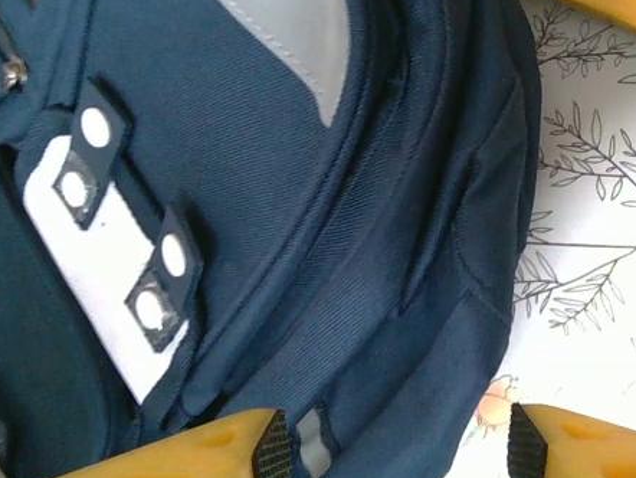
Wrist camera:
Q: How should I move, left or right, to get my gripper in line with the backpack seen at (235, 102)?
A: left
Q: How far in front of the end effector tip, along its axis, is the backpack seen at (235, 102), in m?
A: 0.083 m
